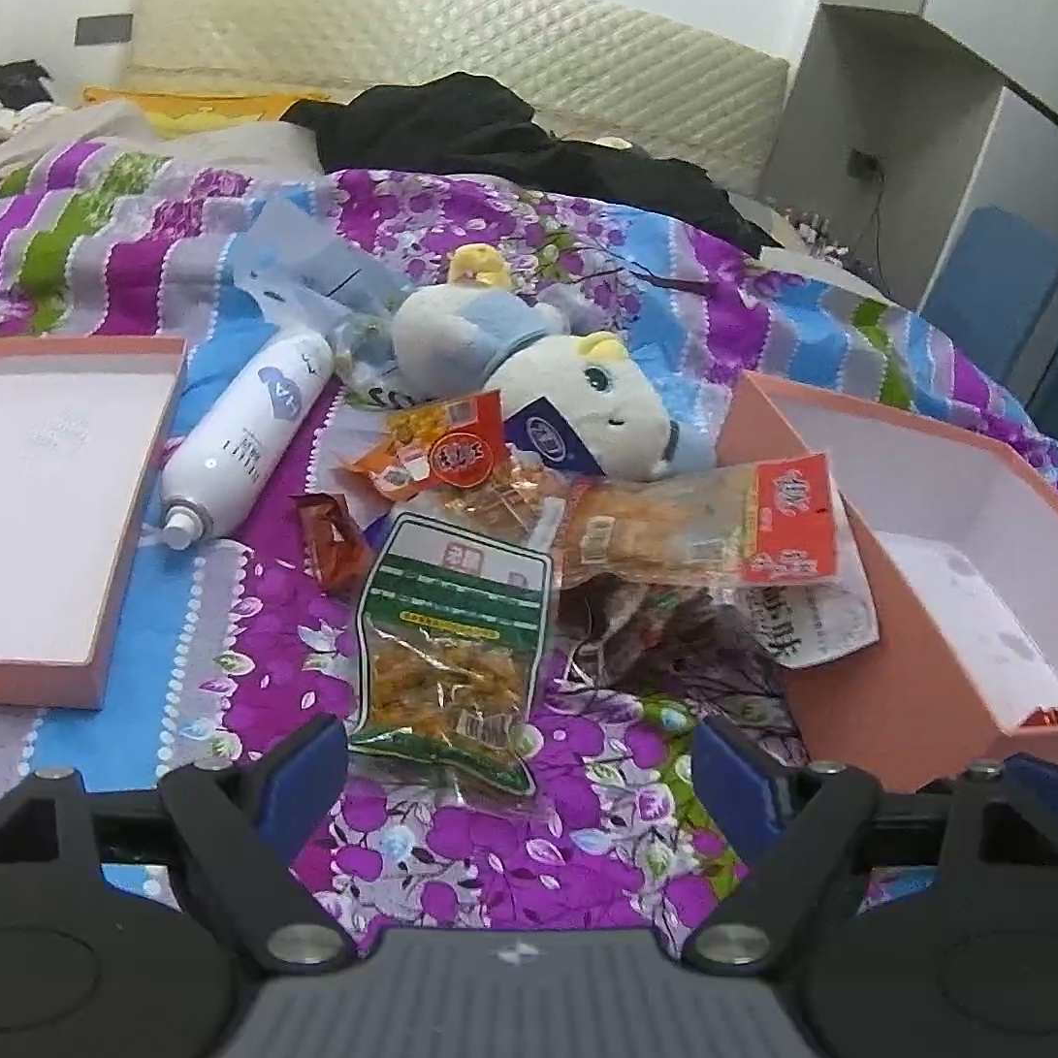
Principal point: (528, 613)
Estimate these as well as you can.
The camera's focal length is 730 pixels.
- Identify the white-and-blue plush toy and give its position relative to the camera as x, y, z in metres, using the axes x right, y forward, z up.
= 0.033, 0.460, 0.110
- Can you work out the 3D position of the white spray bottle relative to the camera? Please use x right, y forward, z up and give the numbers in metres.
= -0.163, 0.416, 0.080
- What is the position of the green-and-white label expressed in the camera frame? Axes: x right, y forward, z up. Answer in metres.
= -0.034, 0.349, -0.044
